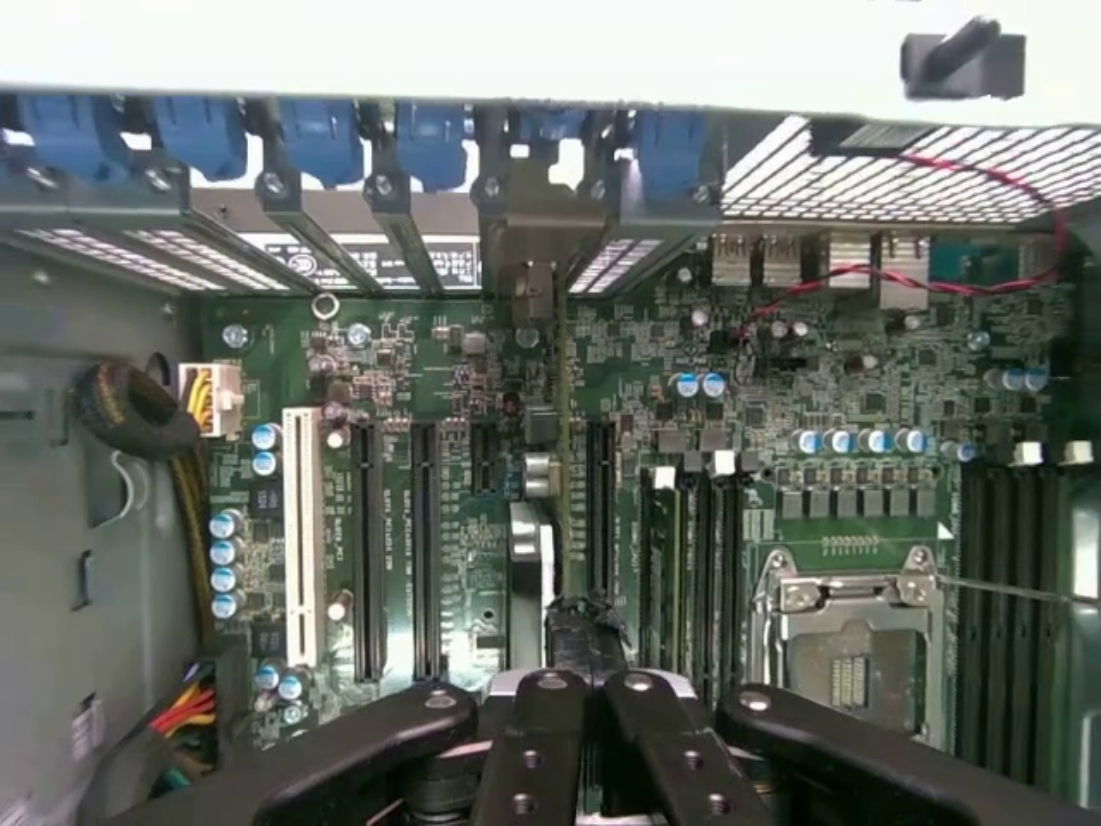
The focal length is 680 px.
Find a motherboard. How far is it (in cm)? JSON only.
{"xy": [731, 474], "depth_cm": 23.1}
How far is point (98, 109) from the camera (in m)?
0.111
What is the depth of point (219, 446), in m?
0.231
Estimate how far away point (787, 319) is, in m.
0.245
